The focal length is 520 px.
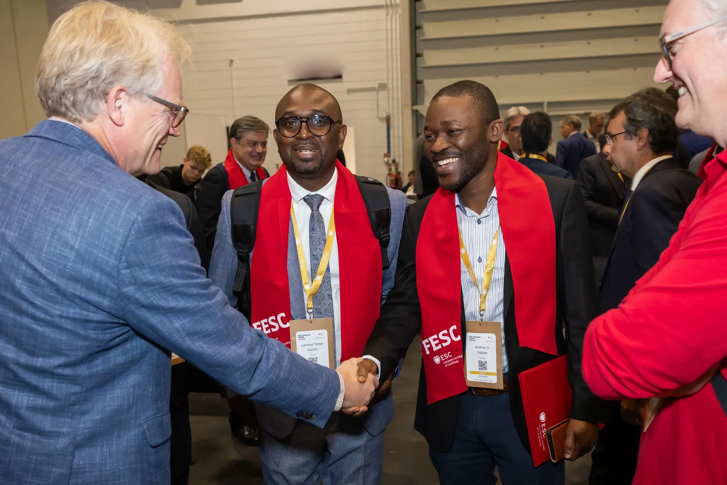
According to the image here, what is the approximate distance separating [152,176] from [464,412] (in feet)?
8.06

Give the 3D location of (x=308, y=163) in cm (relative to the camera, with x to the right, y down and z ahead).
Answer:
(-20, -29, 192)

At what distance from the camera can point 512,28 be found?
9.14 metres

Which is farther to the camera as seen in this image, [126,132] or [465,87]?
[465,87]

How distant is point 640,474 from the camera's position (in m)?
1.15

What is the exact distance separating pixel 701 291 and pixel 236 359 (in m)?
0.91

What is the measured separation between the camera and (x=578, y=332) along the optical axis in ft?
5.29

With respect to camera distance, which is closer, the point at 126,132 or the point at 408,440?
the point at 126,132

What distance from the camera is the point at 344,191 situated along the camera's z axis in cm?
198

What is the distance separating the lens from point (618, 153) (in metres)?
2.62

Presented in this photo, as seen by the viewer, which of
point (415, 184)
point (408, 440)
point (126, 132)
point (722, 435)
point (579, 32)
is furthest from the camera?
point (579, 32)

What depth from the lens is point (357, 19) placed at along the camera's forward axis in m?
9.26

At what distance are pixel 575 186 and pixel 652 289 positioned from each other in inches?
34.6

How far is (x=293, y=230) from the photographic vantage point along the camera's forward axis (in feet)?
6.19

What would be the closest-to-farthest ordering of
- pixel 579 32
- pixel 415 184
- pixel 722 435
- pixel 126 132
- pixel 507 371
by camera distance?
1. pixel 722 435
2. pixel 126 132
3. pixel 507 371
4. pixel 415 184
5. pixel 579 32

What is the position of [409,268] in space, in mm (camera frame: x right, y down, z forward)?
(172, 96, 1937)

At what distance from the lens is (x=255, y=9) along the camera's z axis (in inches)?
375

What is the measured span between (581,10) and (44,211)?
995 centimetres

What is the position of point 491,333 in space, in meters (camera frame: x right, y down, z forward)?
(0.42, 0.30, 1.70)

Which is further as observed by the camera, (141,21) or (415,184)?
(415,184)

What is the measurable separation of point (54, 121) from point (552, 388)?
155cm

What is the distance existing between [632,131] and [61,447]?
2597 mm

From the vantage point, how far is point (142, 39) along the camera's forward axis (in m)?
1.13
